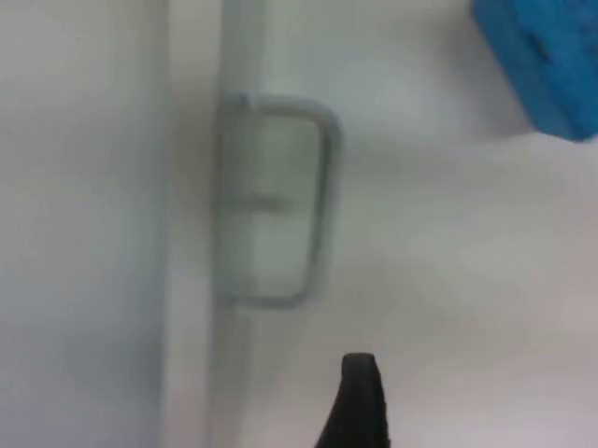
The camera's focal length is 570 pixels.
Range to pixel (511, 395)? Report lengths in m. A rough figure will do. Approx. 0.22 metres
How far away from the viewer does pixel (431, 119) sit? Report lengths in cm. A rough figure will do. Approx. 20 centimetres
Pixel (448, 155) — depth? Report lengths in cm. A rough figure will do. Approx. 20 centimetres
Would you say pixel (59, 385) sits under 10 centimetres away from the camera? No
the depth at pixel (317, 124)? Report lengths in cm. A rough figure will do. Approx. 21 centimetres
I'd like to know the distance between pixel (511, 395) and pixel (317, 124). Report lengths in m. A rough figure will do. Approx. 0.13 metres
